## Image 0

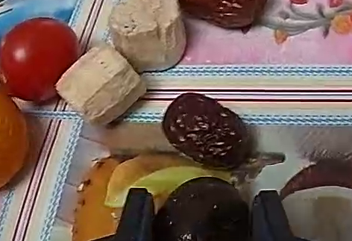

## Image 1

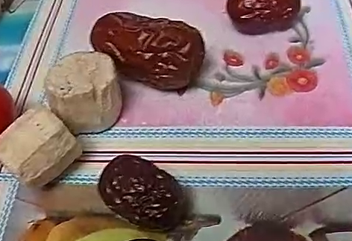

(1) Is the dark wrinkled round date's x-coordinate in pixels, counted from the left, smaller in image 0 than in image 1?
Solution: No.
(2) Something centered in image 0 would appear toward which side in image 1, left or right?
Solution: Left.
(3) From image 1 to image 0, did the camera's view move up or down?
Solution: Down.
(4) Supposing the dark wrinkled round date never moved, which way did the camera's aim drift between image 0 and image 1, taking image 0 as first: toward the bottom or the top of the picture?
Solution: The top.
